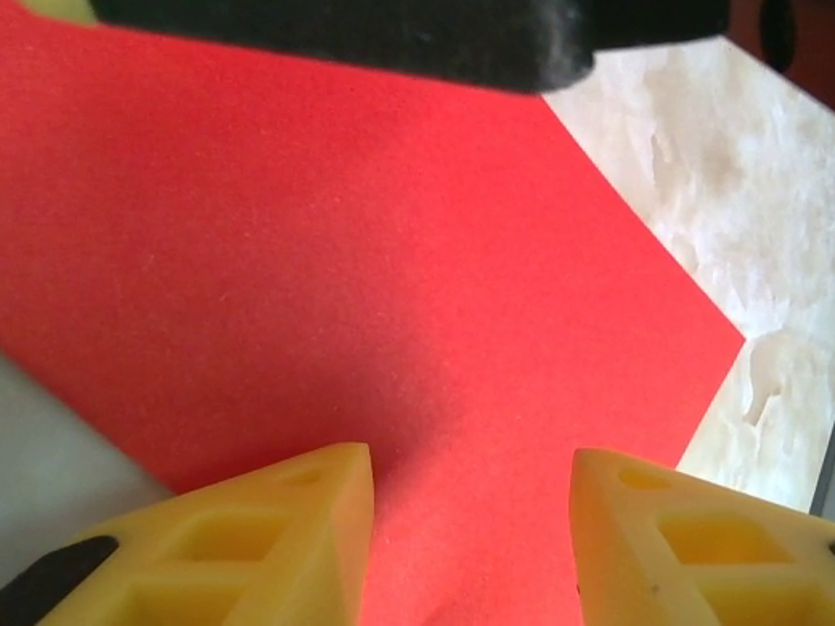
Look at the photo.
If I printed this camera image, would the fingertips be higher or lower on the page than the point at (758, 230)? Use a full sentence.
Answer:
The fingertips are lower in the camera image.
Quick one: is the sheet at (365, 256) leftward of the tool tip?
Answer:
yes
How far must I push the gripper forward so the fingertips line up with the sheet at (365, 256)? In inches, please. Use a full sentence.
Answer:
Counting only the direction the gripper points, the sheet at (365, 256) is ahead of the jaw tips by 1.0 in.
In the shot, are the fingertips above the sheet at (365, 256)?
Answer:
No.
